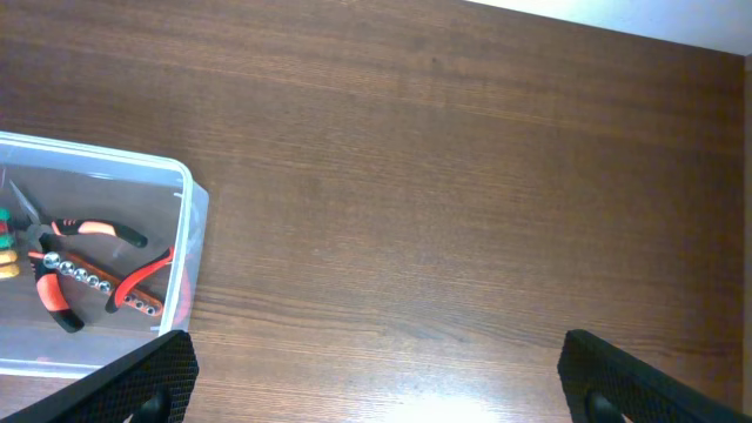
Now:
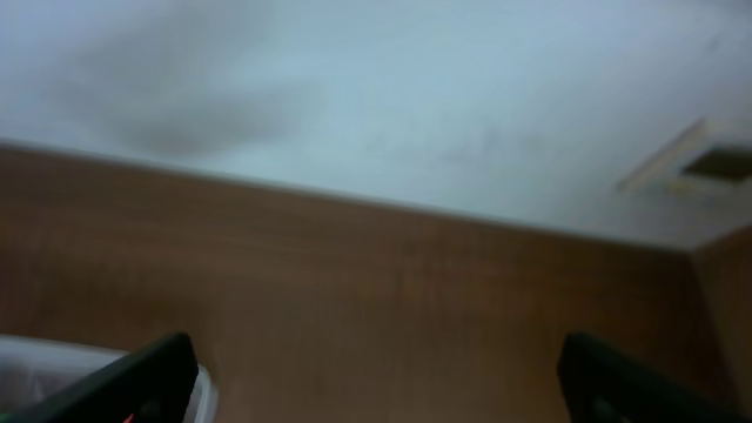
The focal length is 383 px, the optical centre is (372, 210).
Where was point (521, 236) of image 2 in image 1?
[550, 32]
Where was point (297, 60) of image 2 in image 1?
out of view
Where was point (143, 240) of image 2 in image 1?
[96, 28]
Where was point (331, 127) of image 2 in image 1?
out of view
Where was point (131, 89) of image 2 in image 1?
out of view
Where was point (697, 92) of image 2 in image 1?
out of view
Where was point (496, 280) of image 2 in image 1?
[514, 82]
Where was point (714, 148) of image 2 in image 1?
out of view
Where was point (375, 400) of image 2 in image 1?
[374, 203]
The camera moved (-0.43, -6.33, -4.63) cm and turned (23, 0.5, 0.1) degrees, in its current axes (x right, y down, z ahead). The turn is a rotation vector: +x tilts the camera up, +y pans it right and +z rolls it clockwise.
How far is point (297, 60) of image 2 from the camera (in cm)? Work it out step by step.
Same point in image 1: out of view, so can't triangulate
Depth ≈ 38.4 cm
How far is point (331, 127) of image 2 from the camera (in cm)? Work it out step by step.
Same point in image 1: out of view, so can't triangulate
Depth ≈ 46.4 cm
